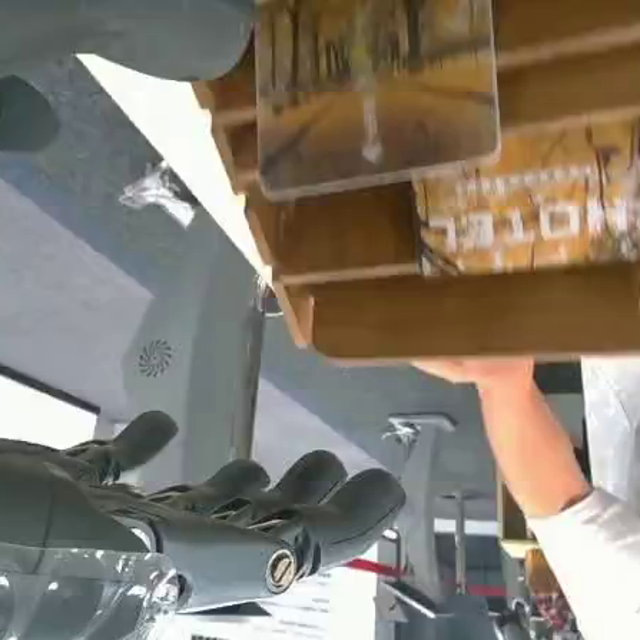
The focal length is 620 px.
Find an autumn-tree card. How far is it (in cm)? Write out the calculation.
Pixel: (377, 75)
Edges: (257, 101), (496, 89)
Span in the image = √((496 - 257)² + (101 - 89)²) = 239 px
Physical span ≈ 5.6 cm
Distance = focal length × physical span / span in the image = 620 × 5.6 / 239 = 14.5 cm
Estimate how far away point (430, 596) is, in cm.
254.6
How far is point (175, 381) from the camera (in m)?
1.126
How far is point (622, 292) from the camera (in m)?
0.179
